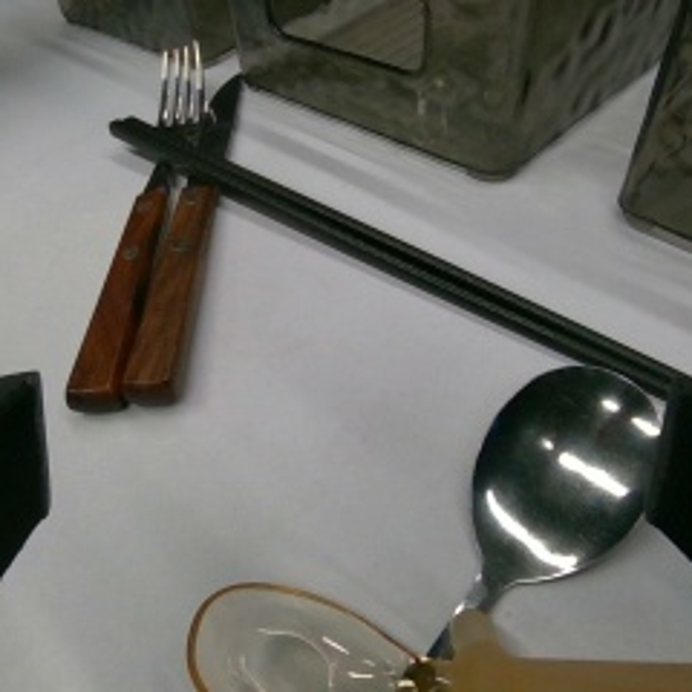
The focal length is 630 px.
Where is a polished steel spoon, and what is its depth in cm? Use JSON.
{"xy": [549, 477], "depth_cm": 13.7}
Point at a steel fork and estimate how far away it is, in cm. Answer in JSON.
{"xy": [139, 275], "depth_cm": 20.5}
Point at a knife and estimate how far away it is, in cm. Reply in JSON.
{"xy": [177, 289], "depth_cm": 19.6}
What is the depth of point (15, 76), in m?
0.36
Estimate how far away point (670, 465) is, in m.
0.08
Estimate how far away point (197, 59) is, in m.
0.30
